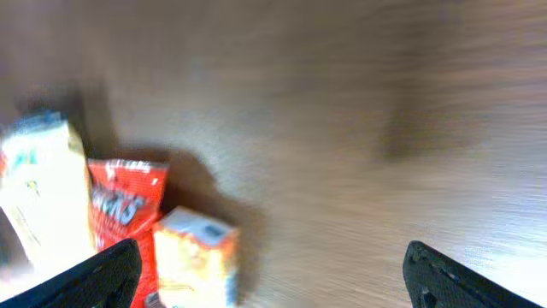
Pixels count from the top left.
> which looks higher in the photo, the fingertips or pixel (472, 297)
In the photo, the fingertips appear higher than pixel (472, 297).
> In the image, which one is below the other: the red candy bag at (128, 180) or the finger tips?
The finger tips appear below the red candy bag at (128, 180) in the image.
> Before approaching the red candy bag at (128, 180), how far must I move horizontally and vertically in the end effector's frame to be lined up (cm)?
Move 10.4 centimetres left and 3.0 centimetres down.
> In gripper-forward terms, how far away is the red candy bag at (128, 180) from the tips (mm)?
About 102 millimetres.
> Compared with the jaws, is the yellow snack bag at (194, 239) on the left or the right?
Left for the yellow snack bag at (194, 239).
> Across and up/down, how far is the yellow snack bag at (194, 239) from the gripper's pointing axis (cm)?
You'd move 4.6 centimetres left and 4.5 centimetres down.
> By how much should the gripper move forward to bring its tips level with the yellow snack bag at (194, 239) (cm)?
It's 5.7 centimetres.
